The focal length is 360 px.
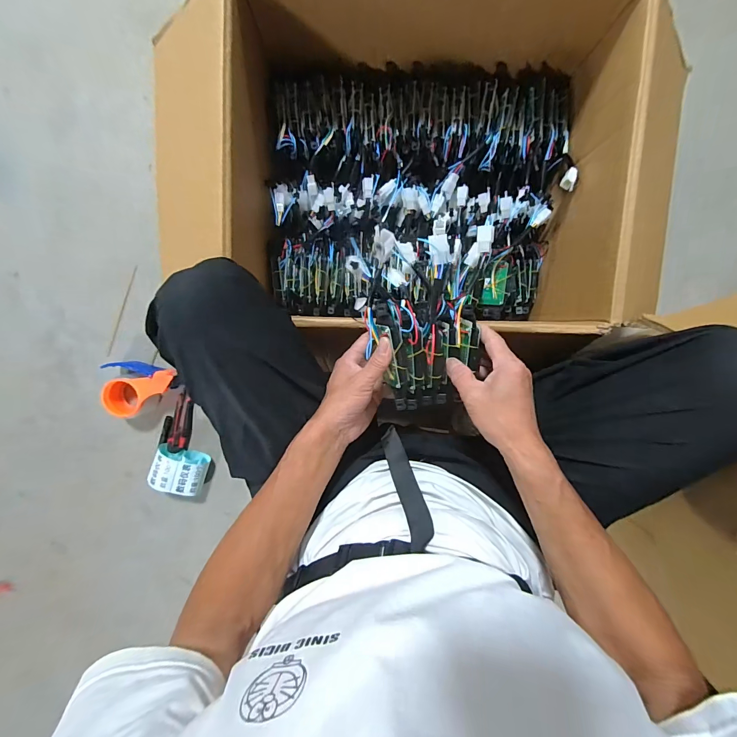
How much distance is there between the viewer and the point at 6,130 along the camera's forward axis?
0.711 metres

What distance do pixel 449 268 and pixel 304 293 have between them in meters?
0.274

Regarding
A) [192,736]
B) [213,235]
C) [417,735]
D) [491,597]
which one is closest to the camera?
[417,735]

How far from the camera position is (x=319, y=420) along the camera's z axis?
420mm

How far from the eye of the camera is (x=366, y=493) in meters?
0.428

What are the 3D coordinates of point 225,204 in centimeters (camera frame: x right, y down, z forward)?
(-18.7, -21.5, 46.6)

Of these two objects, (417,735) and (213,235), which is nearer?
(417,735)

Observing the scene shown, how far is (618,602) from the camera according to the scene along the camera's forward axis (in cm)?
32.4

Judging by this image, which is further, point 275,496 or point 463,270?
point 463,270

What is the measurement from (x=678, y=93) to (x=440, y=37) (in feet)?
1.271

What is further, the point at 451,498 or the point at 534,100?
the point at 534,100

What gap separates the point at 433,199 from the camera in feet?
2.054

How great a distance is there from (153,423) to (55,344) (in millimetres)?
270

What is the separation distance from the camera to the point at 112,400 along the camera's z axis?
2.576 ft

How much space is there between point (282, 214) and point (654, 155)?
592 mm

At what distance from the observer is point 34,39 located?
0.713 metres

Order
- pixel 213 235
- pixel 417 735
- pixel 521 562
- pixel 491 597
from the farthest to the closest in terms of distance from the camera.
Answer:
pixel 213 235 > pixel 521 562 > pixel 491 597 > pixel 417 735

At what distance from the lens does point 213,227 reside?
0.473m

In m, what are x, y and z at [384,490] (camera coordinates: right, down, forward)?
(0.019, 0.143, 0.420)

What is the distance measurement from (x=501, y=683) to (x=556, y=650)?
0.190 ft

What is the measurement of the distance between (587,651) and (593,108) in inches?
26.50

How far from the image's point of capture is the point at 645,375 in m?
0.340

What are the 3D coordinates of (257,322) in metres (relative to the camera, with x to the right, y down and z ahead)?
(-0.115, -0.048, 0.370)
